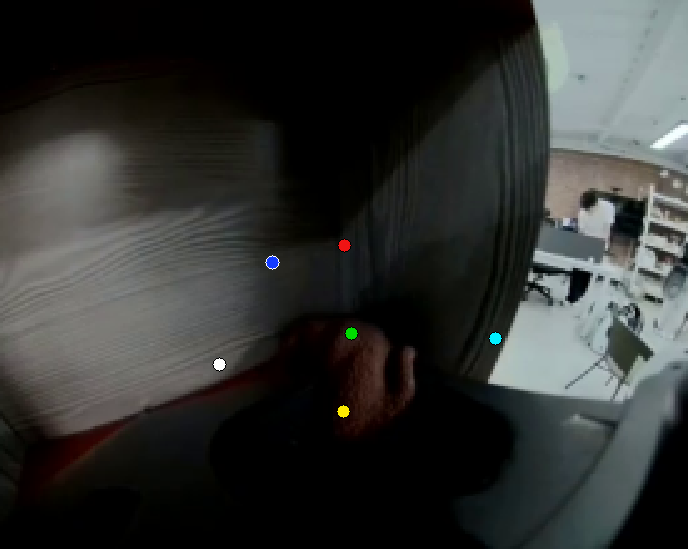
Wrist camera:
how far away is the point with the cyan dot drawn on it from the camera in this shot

around 8.7 cm

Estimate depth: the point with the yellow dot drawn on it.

around 6.4 cm

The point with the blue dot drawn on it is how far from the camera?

around 13.8 cm

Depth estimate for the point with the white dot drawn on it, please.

around 13.0 cm

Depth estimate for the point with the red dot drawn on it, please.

around 16.5 cm

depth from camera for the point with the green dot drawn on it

around 8.1 cm

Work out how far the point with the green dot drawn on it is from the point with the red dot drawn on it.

around 9.7 cm

